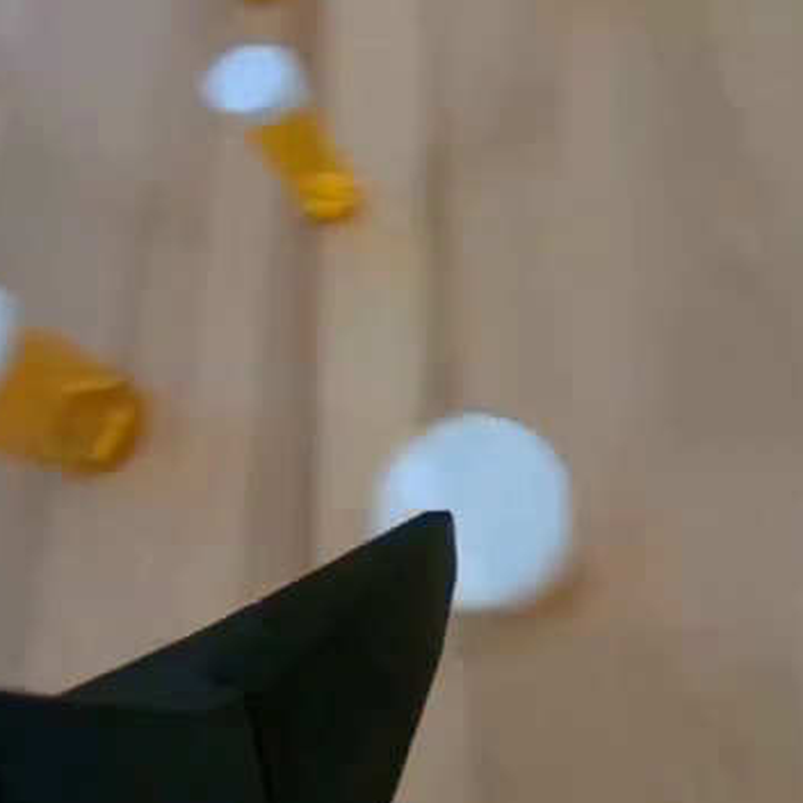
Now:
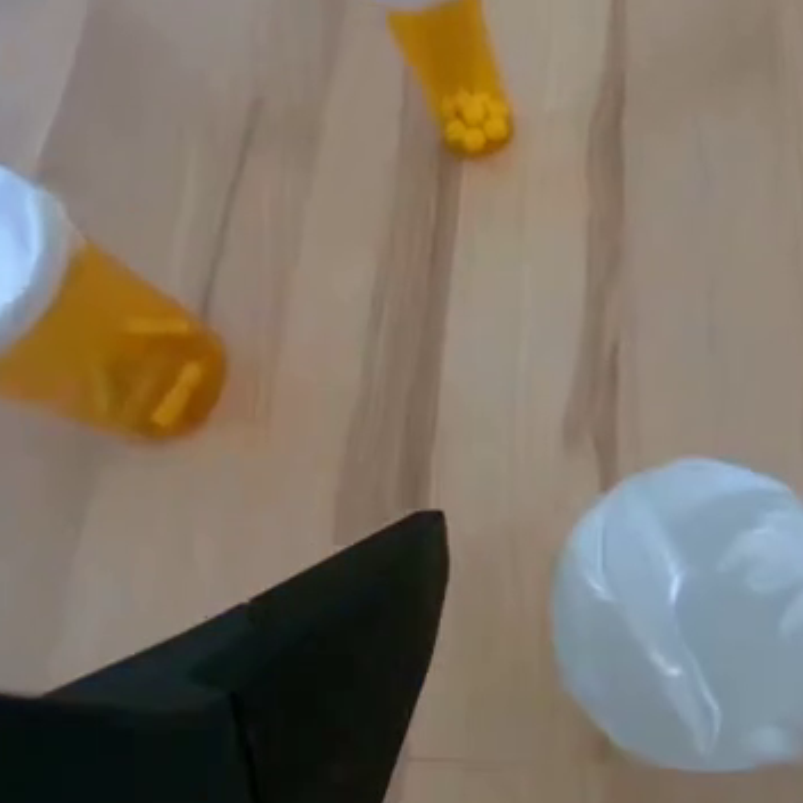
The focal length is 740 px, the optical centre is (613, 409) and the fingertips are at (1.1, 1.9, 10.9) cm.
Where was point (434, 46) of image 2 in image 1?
[285, 144]
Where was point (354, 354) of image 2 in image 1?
[251, 389]
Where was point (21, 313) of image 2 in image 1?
out of view
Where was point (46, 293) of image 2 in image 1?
[3, 365]
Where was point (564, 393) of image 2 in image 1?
[416, 401]
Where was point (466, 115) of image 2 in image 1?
[322, 190]
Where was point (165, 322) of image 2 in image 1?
[97, 379]
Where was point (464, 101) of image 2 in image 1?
[319, 179]
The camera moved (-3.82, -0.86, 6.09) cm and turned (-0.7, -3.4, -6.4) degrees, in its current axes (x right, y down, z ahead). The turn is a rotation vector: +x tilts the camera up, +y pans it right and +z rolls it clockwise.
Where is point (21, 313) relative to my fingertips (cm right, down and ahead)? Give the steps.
Same point in image 1: out of view, so can't triangulate
Depth by eye ≈ 14.1 cm
Right of the camera = (x - centre x) × depth / focal length = (21 - 613) × 14.1 / 740 = -11.3 cm
Down from the camera = (y - centre y) × depth / focal length = (313 - 409) × 14.1 / 740 = -1.8 cm
From the fingertips = (right, down, depth) - fingertips = (-11.3, -1.8, 14.1) - (1.1, 1.9, 10.9) = (-12.4, -3.7, 3.2) cm
Would the fingertips close on that exact spot? no
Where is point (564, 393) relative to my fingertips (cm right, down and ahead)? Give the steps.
Same point in image 1: (416, 401)
Lens distortion: small
With the camera's turn undone = (416, 401) rotated by (0.7, 3.4, 6.4) degrees = (465, 373)
Disparity in x = 465 - 564 = -99 px
Pixels from centre = 465 - 613 = -148 px
Depth = (focal length × move right - pixels from centre × move ahead) / disparity = (740 × (-3.82) - (-148) × 6.09) / (-99) = (-2826.8 - (-901.32)) / (-99) = -1925.48 / (-99) = 19.4 cm
Right of the camera = (x - centre x) × depth / focal length = (564 - 613) × 19.4 / 740 = -1.3 cm
Down from the camera = (y - centre y) × depth / focal length = (393 - 409) × 19.4 / 740 = -0.4 cm
From the fingertips = (right, down, depth) - fingertips = (-1.3, -0.4, 19.4) - (1.1, 1.9, 10.9) = (-2.4, -2.3, 8.5) cm
Would the fingertips close on that exact spot? no
